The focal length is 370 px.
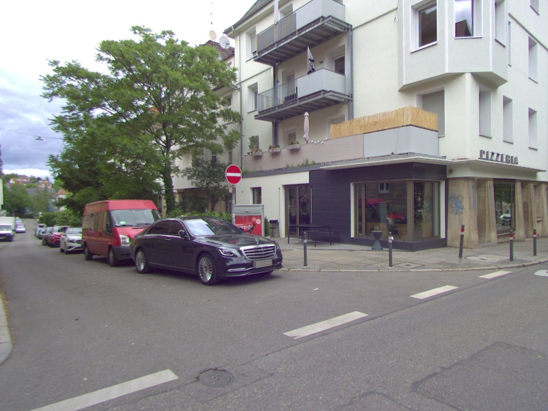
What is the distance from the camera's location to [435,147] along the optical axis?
1350 centimetres

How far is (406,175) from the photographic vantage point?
1228 centimetres

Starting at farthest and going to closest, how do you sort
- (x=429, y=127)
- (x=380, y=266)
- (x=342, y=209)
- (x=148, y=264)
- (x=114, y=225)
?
(x=342, y=209) → (x=429, y=127) → (x=114, y=225) → (x=148, y=264) → (x=380, y=266)

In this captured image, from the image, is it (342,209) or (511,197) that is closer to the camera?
(342,209)

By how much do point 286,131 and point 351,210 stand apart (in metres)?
8.57

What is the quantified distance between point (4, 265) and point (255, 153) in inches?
469

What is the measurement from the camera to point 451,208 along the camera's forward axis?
14265 millimetres

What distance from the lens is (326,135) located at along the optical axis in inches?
723

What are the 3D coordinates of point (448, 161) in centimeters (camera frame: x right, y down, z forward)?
(691, -168, 1423)

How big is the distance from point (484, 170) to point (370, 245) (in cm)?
518

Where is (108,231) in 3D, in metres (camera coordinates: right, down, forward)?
(-5.54, 0.85, 12.39)

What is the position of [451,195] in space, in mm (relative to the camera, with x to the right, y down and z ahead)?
(7051, -396, 14310)

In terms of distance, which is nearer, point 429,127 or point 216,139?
point 429,127

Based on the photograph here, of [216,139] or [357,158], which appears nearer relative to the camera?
[357,158]

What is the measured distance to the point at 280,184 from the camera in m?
17.7

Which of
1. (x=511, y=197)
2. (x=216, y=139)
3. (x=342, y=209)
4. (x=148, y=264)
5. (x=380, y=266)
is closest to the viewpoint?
(x=380, y=266)

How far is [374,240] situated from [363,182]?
2.18 m

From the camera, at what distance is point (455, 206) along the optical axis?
1336 cm

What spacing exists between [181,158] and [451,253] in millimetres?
24916

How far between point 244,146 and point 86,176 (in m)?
15.7

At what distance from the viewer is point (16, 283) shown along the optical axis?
31.8ft

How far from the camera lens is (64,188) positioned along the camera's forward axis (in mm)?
31800

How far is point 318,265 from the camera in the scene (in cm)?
970
